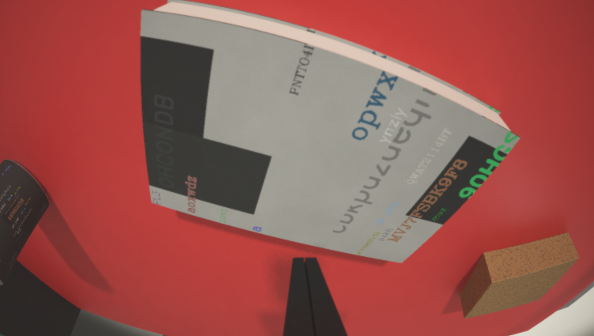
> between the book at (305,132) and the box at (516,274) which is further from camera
box
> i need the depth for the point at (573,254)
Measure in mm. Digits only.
174
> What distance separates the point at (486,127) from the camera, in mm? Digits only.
108
